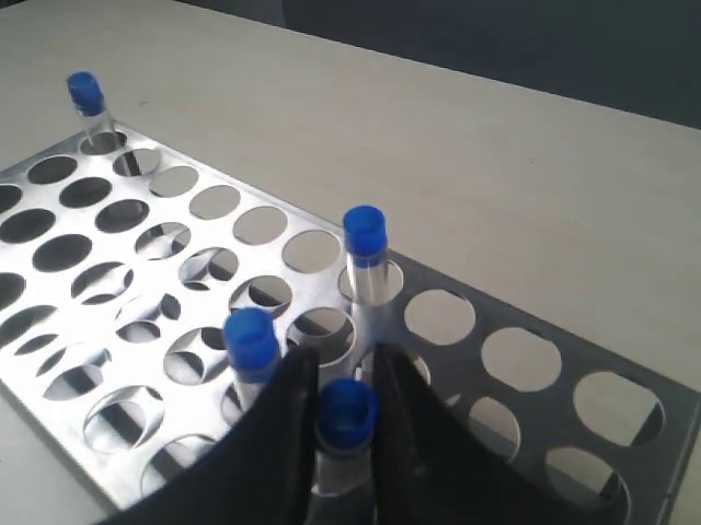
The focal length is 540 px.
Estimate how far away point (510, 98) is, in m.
0.439
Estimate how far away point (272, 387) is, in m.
0.095
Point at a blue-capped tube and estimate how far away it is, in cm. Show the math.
Position in the image: (249, 333)
Opposite edges: (230, 362), (279, 352)
Apparent size = sqrt((279 - 230)^2 + (362 - 352)^2) = 50 px
Physical size: about 1.1 cm
Distance = focal length * physical size / apparent size = 540 * 1.1 / 50 = 11.9 cm
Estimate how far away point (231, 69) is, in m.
0.520
